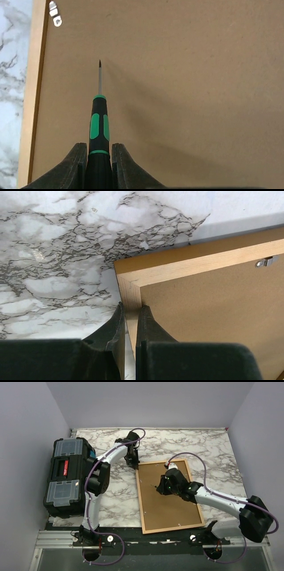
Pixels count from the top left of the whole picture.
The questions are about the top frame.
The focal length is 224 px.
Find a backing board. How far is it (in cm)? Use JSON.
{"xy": [200, 96], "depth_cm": 18.8}
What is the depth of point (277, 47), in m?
0.165
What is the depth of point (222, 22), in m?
0.175
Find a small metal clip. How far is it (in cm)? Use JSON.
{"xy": [55, 14], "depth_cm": 22.9}
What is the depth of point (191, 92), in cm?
19.0
